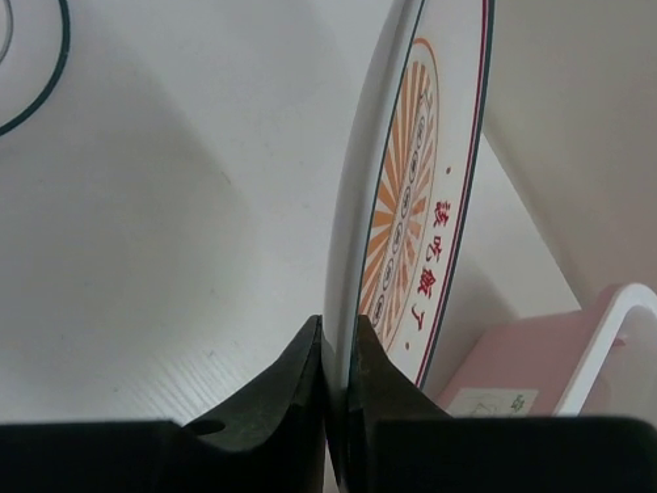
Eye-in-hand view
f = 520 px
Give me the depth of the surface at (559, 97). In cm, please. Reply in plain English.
Measured from the camera, the surface at (559, 97) is 47.3 cm away.
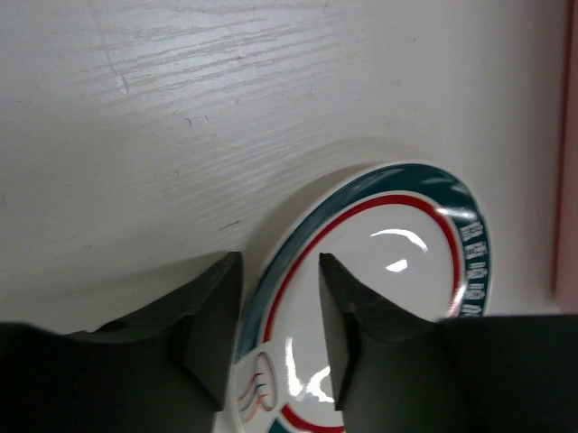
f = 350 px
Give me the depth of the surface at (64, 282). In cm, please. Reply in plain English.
Measured from the camera, the surface at (64, 282) is 11.8 cm away.
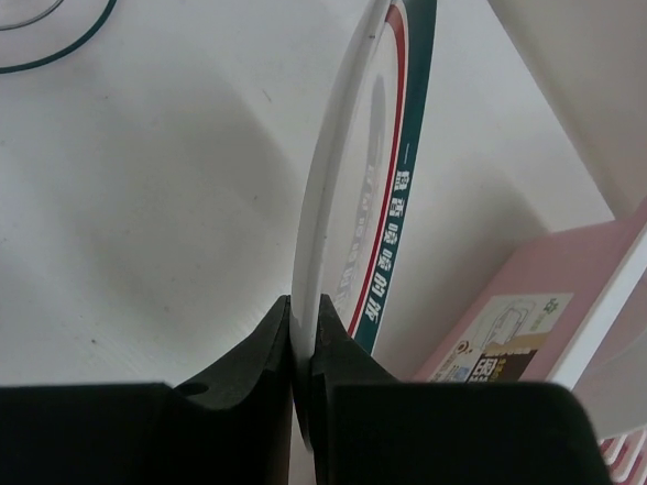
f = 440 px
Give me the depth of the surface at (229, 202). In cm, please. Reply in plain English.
Measured from the camera, the surface at (229, 202) is 32.0 cm away.
